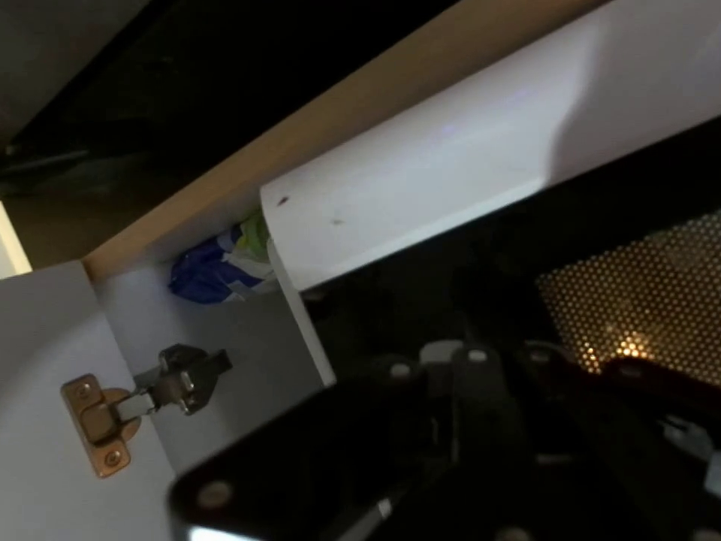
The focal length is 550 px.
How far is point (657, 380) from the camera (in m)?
0.117
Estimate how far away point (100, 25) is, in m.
0.219
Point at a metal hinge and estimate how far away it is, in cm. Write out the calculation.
Location: (108, 410)
Endpoints: (79, 433), (231, 367)
Size in pixels = √((231 − 79)² + (433 − 367)²) = 166 px
True size ≈ 11.0 cm
Depth = focal length × true size ÷ size in pixels = 550 × 11.0 ÷ 166 = 36.4 cm
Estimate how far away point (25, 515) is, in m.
0.294
